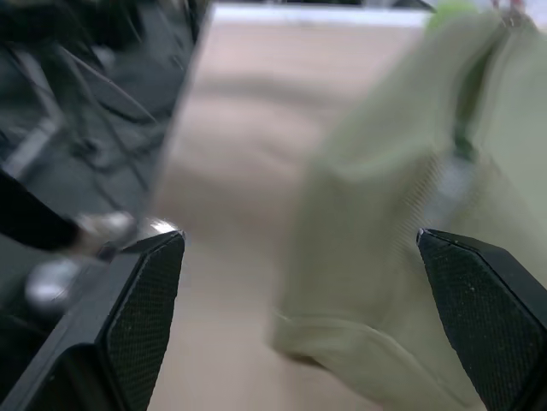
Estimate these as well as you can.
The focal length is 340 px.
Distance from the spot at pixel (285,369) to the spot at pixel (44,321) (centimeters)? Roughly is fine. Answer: approximately 32 cm
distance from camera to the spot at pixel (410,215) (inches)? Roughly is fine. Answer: approximately 5 in
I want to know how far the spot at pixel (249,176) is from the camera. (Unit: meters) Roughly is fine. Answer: approximately 0.33 m
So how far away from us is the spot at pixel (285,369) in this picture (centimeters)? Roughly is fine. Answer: approximately 20 cm
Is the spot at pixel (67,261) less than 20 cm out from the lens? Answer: nope
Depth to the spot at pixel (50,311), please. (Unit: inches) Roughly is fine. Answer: approximately 15 in
